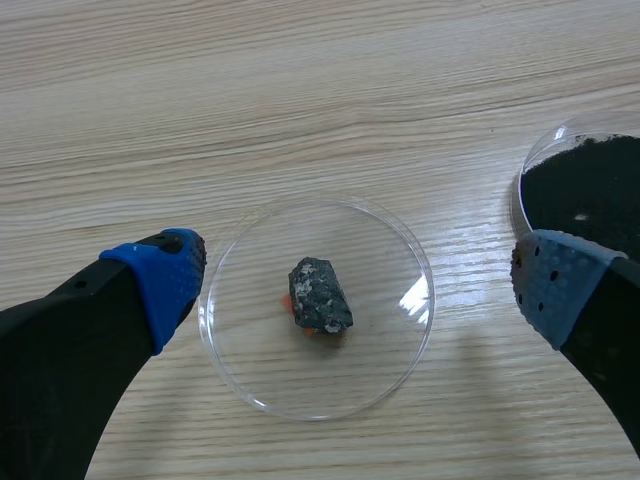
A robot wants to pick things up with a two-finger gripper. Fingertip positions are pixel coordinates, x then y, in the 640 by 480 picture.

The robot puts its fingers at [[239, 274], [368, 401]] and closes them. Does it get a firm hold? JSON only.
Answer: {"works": false, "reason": "slips"}

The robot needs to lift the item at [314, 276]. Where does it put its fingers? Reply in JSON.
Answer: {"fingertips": [[269, 308], [375, 294]]}

